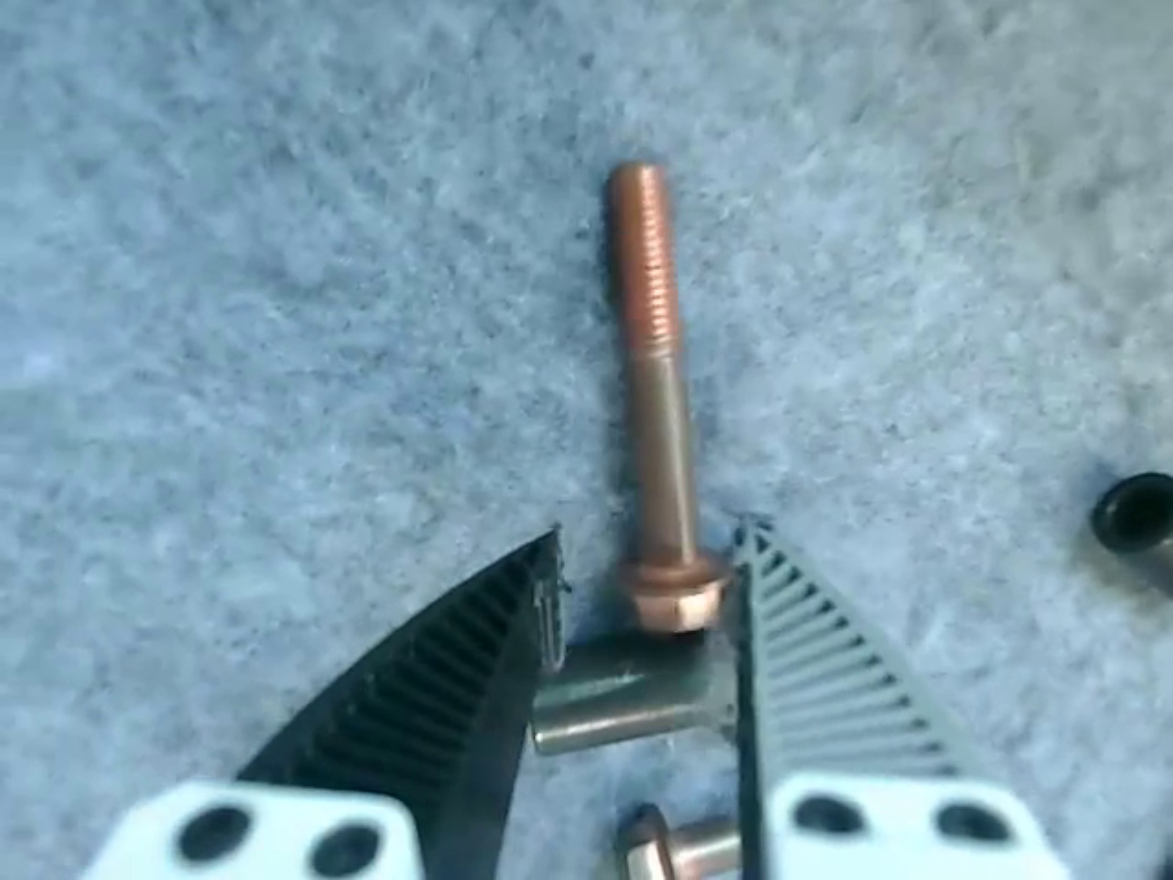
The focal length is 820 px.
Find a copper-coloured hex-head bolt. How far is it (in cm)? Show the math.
Pixel: (679, 582)
Opposite edges: (660, 169), (680, 629)
Size in the image = √((680 - 660)² + (629 - 169)²) = 460 px
Actual size ≈ 7.4 cm
Distance = focal length × actual size / size in the image = 820 × 7.4 / 460 = 13.2 cm
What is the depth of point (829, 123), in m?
0.138
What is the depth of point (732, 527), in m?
0.150
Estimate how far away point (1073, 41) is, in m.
0.145
